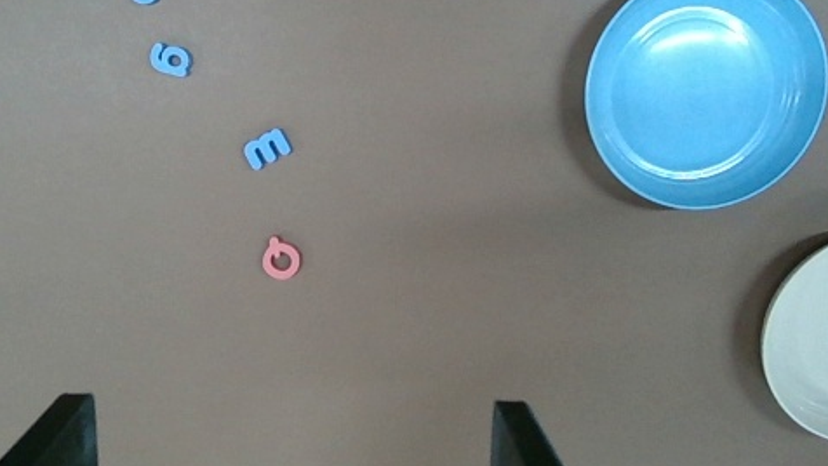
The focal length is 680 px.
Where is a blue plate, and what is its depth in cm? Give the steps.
Location: (705, 101)
Edge pixels: (602, 35), (811, 139)
Size in pixels = √((811 − 602)² + (139 − 35)²) = 233 px
True size ≈ 19.4 cm
Distance from the camera = focal length × true size ÷ size in pixels = 680 × 19.4 ÷ 233 = 56.6 cm
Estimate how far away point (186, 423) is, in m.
0.622
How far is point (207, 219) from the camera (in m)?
0.592
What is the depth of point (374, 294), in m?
0.600
